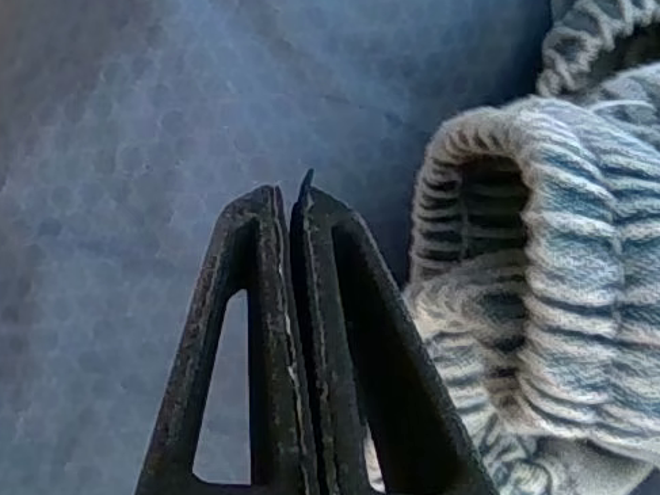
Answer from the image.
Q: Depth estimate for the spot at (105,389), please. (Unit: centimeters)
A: 21.7 centimeters
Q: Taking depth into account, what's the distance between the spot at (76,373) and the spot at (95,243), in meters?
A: 0.033 meters
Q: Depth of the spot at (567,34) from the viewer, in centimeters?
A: 24.8 centimeters
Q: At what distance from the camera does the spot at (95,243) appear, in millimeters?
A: 216 millimeters
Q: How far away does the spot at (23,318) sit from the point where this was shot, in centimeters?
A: 21.3 centimeters
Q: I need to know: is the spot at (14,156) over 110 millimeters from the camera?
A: yes
